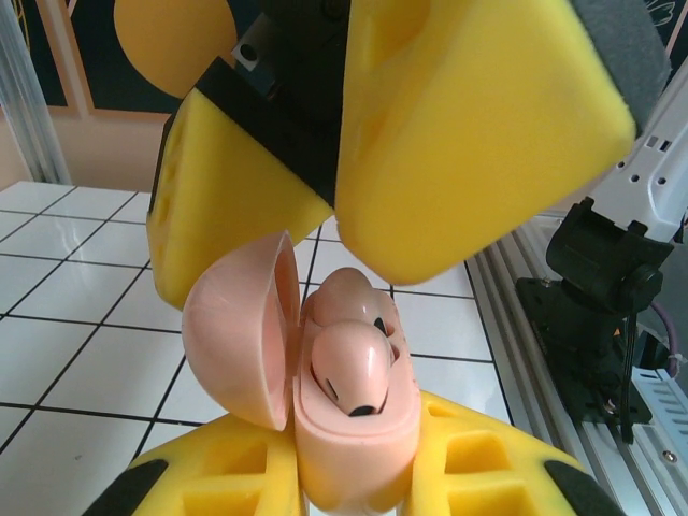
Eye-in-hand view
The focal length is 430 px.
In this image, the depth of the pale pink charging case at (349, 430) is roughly 61 mm.
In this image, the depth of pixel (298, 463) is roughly 67 mm.
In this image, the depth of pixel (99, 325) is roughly 430 mm.
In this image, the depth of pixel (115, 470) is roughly 309 mm.
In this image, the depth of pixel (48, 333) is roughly 415 mm.
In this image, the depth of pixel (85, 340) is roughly 412 mm.
